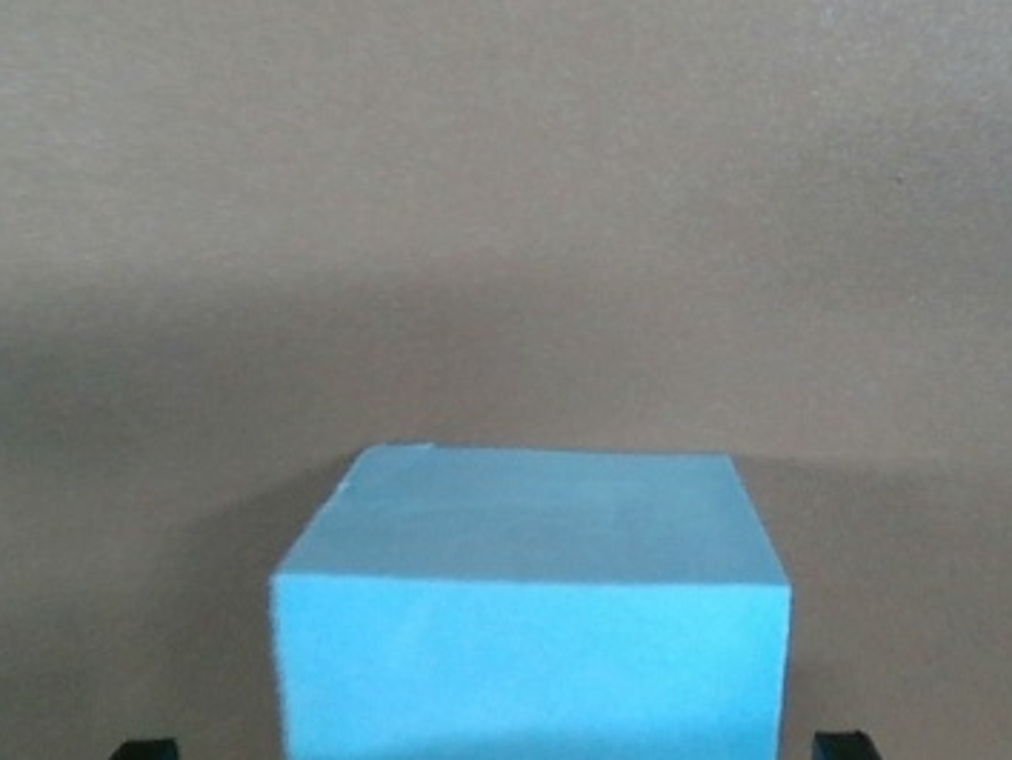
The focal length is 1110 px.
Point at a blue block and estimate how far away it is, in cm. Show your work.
Location: (530, 641)
Endpoints: (287, 731), (776, 739)
Size in pixels = √((776 − 287)² + (739 − 731)²) = 489 px
Real size ≈ 5.7 cm
Distance from the camera = focal length × real size ÷ size in pixels = 1110 × 5.7 ÷ 489 = 12.9 cm
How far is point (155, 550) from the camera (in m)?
0.187
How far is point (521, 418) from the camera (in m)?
0.182
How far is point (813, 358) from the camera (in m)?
0.181
